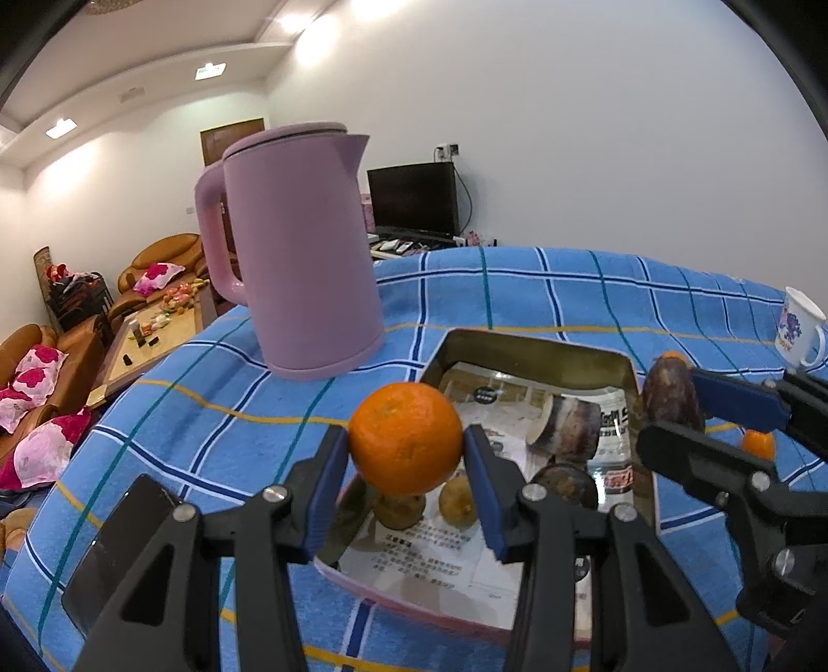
the orange at <407, 430> physical width: 4.1 cm
nearer to lens (the orange at <407, 430> / the pink jug at <309, 292>): the orange
